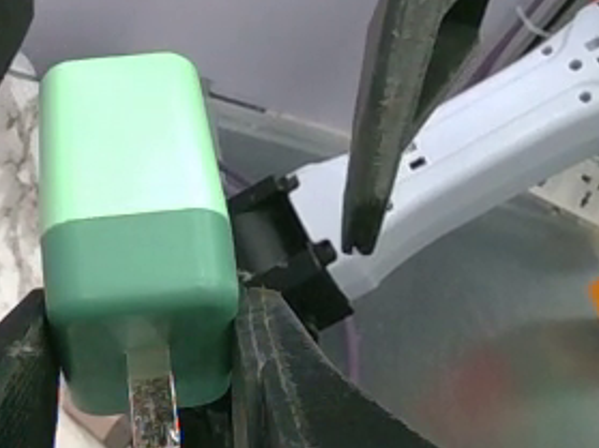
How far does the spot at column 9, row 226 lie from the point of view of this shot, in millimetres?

589 mm

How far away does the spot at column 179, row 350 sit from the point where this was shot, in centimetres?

13.1 cm

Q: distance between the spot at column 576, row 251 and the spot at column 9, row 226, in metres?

0.575 m

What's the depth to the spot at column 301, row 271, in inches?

18.5 in

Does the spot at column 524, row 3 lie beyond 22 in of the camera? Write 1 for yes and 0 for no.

1

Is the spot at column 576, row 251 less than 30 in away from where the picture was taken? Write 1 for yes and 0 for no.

0

